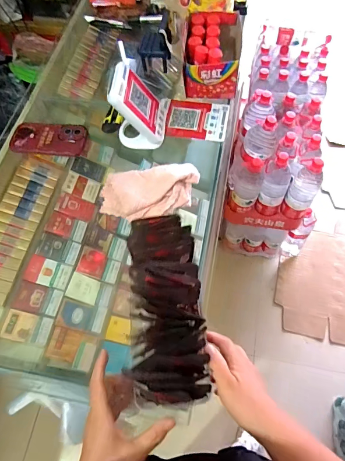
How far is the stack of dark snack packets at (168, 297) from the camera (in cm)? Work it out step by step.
Opposite edges: (153, 217), (171, 405)
True span across the view ≈ 27.6 cm
Apparent span = √((171 - 153)² + (405 - 217)²) = 189 px
Focal length ≈ 330 px
Depth = focal length · true span / apparent span = 330 · 27.6 / 189 = 48.2 cm
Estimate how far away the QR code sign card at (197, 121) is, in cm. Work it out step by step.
Opposite edges: (166, 118), (227, 125)
True span across the view ≈ 14.0 cm
Apparent span = √((227 - 166)² + (125 - 118)²) = 61 px
Depth = focal length · true span / apparent span = 330 · 14.0 / 61 = 75.7 cm
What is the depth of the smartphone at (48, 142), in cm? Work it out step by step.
Opposite edges: (11, 137), (87, 141)
True span across the view ≈ 16.8 cm
Apparent span = √((87 - 11)² + (141 - 137)²) = 76 px
Depth = focal length · true span / apparent span = 330 · 16.8 / 76 = 72.9 cm
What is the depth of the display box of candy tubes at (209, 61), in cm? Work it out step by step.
Opposite edges: (216, 12), (210, 99)
True span across the view ≈ 20.4 cm
Apparent span = √((216 - 210)² + (99 - 12)²) = 87 px
Depth = focal length · true span / apparent span = 330 · 20.4 / 87 = 77.4 cm
